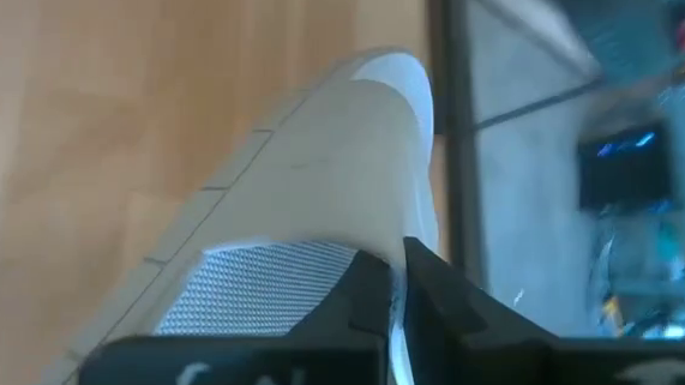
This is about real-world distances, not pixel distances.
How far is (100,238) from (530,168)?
2.21 meters

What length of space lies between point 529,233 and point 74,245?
83.42 inches

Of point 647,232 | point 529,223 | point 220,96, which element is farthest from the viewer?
point 647,232

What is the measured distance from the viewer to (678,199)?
2126 millimetres

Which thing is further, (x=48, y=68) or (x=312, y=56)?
(x=312, y=56)

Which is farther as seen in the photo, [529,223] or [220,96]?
[529,223]

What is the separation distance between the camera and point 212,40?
23.3cm

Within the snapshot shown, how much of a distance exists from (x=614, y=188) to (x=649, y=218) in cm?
47.8

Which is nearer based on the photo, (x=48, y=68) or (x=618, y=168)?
(x=48, y=68)

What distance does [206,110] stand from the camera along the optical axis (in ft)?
0.74

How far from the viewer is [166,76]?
21.4 centimetres

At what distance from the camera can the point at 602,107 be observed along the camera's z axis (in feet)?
9.37

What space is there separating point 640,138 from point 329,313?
2.78m

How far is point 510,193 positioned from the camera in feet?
6.31

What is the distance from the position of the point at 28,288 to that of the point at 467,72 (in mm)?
336

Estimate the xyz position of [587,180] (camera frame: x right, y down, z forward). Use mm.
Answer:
(1528, -74, 2400)

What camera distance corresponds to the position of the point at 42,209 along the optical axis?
0.570 feet

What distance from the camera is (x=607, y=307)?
2249 mm

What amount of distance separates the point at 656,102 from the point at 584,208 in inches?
39.11

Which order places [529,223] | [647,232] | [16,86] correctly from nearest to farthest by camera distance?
1. [16,86]
2. [529,223]
3. [647,232]

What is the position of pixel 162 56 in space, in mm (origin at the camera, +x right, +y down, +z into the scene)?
(-99, -74, 214)

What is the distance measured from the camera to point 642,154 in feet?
7.19

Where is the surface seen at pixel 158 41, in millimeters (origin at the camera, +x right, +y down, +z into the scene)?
(-101, -83, 215)
